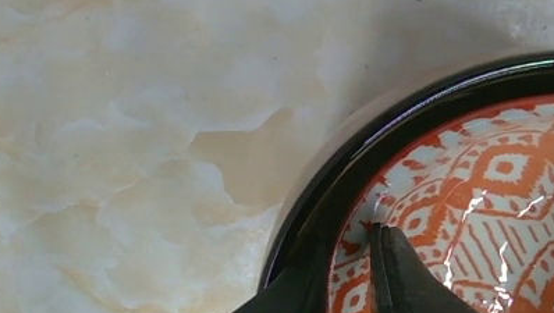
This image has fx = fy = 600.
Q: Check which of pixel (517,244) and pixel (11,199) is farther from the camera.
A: pixel (11,199)
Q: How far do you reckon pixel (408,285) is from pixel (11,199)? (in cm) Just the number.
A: 12.9
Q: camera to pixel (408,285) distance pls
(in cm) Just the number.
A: 10.1
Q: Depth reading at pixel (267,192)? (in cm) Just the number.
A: 18.6
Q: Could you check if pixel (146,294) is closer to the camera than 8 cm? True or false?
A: False
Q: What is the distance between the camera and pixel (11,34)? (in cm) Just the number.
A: 17.0
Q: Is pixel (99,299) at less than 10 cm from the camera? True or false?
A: False
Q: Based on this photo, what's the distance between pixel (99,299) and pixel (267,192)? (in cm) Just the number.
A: 6.3
